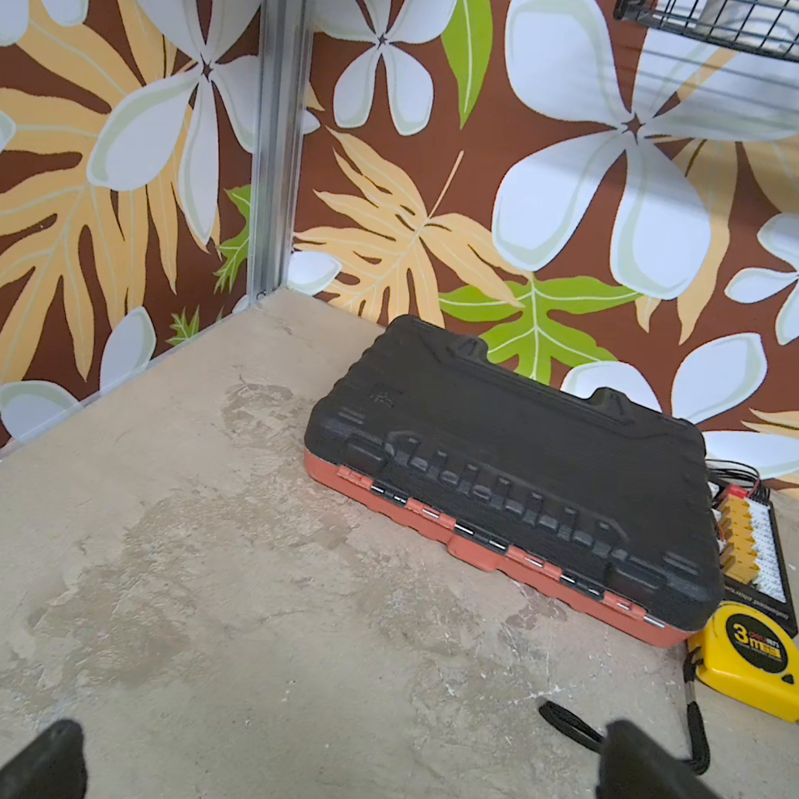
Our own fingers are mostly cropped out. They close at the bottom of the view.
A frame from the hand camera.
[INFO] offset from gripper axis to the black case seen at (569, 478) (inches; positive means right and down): (6, 3)
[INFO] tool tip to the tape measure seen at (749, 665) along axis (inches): 6
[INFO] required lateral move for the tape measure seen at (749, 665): right
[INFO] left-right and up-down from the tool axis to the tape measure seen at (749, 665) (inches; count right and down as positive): (9, 6)
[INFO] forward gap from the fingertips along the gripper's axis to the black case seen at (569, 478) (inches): 9
